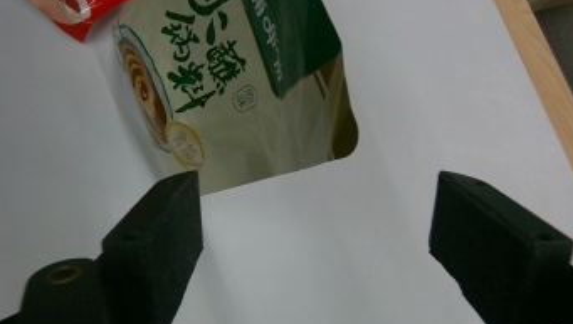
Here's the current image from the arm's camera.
Operator: Depth of point (550, 41) from the viewer? Report lengths in metres.
Robot: 1.379 m
Operator: point (476, 29) further than 0.3 m from cam
Robot: yes
Operator: Where along the depth axis is point (106, 136), counting from the camera? Report lengths in metres.
Robot: 0.236 m
Operator: How far from point (550, 41) is point (165, 24)? Report lengths in metres.
Robot: 1.653 m
Operator: Tell me the distance from the viewpoint to point (434, 185). Report lengths in metres.
Robot: 0.308 m
Operator: camera to point (545, 173) distance pls
Report lengths in metres.
Robot: 0.353 m
Operator: How far into the scene is point (419, 36), counting from the camera? Report lengths in metres.
Robot: 0.346 m
